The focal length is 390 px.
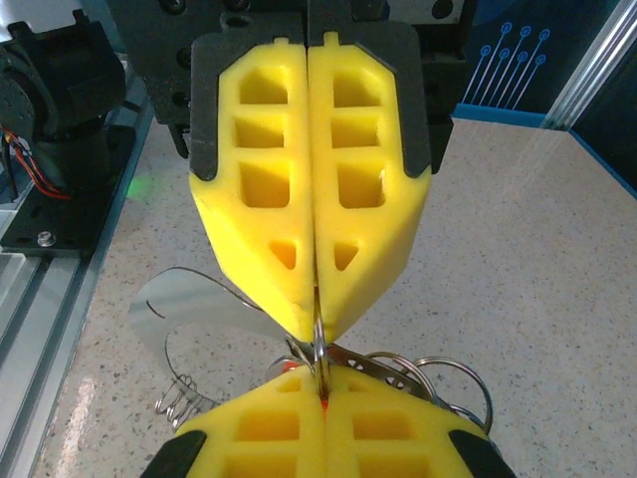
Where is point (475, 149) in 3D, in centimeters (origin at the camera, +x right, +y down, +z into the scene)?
(24.1, -14.5, 60.2)

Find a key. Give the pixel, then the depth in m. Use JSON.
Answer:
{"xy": [320, 366], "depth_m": 0.077}

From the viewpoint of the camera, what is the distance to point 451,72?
0.120 meters

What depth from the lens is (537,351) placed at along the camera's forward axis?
0.355 m

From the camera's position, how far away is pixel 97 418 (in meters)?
0.252

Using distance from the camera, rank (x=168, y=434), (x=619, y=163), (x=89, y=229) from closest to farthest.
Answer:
(x=168, y=434)
(x=89, y=229)
(x=619, y=163)

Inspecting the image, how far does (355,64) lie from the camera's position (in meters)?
0.087

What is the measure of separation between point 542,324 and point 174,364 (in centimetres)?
33.9

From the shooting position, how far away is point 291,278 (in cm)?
7.4

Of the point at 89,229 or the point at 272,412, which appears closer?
the point at 272,412

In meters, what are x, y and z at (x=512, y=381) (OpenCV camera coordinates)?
(0.163, 0.118, 0.327)

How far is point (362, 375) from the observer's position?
0.084m

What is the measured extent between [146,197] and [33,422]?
0.223m

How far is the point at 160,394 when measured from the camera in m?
0.269

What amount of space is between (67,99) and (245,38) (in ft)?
0.895

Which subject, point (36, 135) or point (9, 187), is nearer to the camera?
point (36, 135)

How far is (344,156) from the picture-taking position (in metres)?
0.081

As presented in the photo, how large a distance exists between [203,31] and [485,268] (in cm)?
38.8
